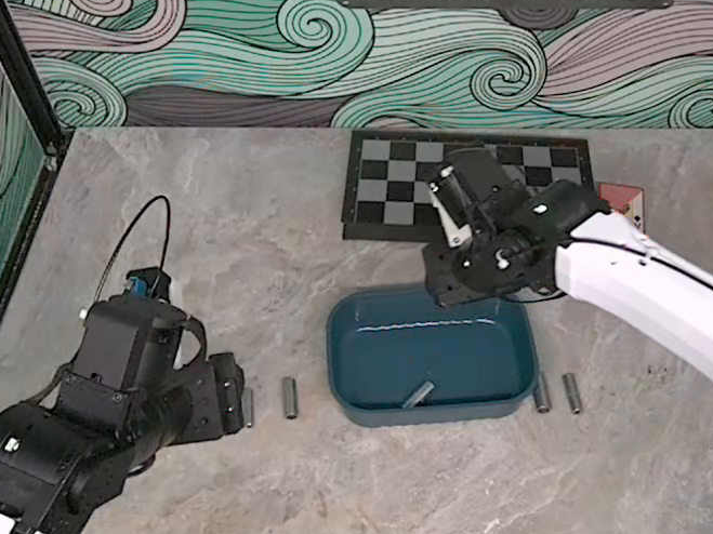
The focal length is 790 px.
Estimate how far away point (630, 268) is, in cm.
57.1
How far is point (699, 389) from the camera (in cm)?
96.1
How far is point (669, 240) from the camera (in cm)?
111.8
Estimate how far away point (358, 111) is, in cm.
124.5
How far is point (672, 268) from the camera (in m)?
0.565
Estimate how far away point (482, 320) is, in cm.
99.9
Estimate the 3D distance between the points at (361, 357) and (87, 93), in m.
0.613
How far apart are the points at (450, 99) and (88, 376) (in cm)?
80.5
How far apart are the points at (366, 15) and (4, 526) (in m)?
0.827
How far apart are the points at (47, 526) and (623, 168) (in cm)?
95.0
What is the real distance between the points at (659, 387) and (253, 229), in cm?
57.8
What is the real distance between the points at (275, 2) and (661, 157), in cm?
62.6
